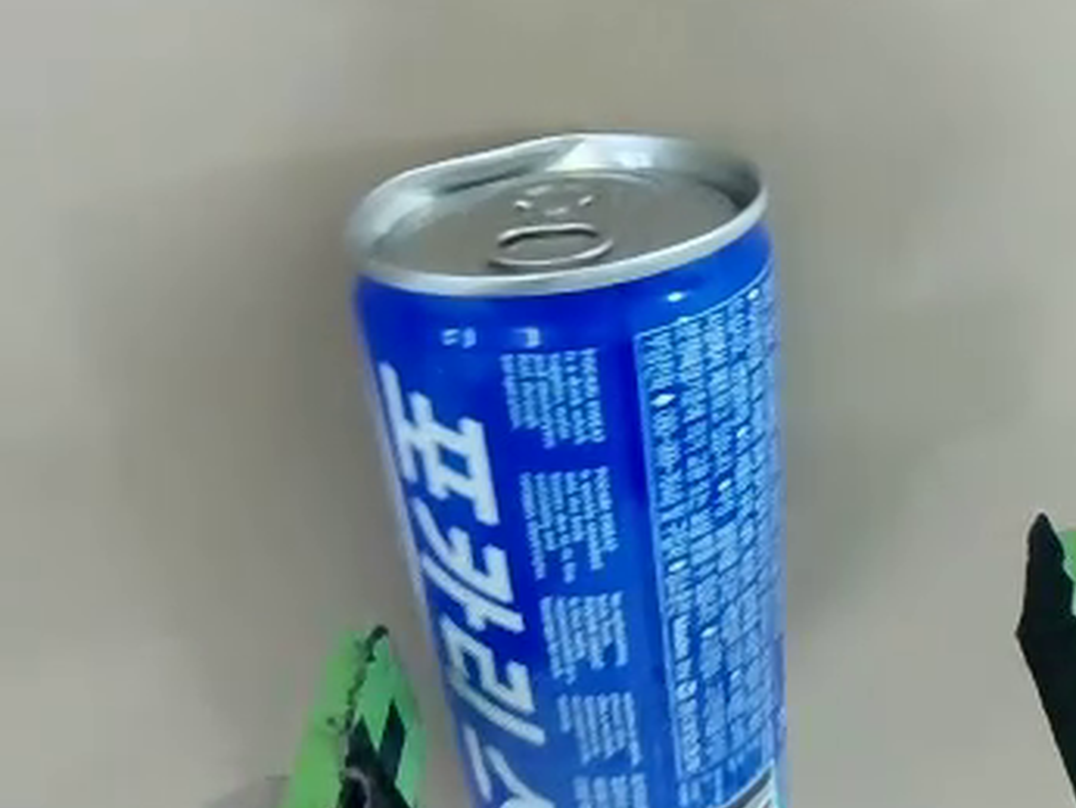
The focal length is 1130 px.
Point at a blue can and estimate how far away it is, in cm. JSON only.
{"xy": [579, 529], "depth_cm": 12.6}
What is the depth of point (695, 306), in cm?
12.2
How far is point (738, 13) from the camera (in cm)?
16.0
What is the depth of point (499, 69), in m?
0.153
